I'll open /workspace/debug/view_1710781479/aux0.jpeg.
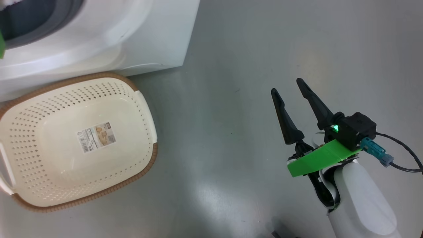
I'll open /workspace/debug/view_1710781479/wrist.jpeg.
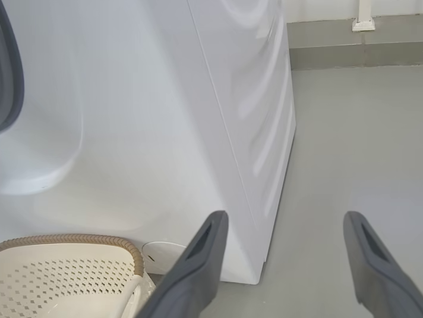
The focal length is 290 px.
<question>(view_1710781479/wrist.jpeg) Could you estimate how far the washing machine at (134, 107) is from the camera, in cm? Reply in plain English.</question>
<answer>The camera is 24.0 cm from the washing machine at (134, 107).</answer>
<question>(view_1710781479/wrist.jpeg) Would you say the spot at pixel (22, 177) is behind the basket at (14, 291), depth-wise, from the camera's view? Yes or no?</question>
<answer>no</answer>
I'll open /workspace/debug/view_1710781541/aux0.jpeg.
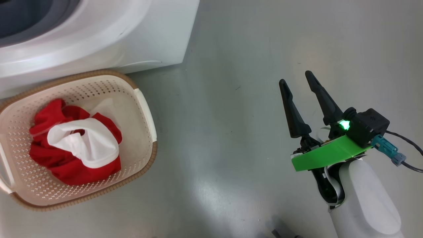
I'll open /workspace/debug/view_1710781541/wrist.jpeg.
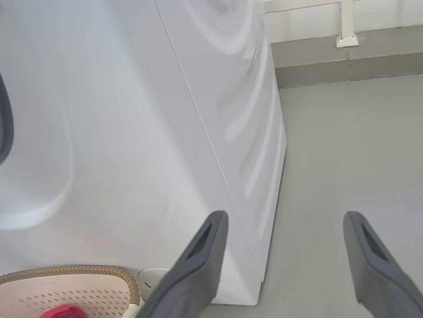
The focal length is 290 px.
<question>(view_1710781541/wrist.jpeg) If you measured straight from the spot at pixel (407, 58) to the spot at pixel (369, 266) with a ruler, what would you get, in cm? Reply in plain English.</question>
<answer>Approximately 91.2 cm.</answer>
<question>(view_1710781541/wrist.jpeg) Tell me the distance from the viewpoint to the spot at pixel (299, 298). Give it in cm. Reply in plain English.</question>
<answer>Depth: 41.0 cm.</answer>
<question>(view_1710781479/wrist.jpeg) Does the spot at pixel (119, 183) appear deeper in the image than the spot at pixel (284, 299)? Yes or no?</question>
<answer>no</answer>
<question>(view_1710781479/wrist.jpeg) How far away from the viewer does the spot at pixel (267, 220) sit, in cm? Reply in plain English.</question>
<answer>Somewhere near 44.1 cm.</answer>
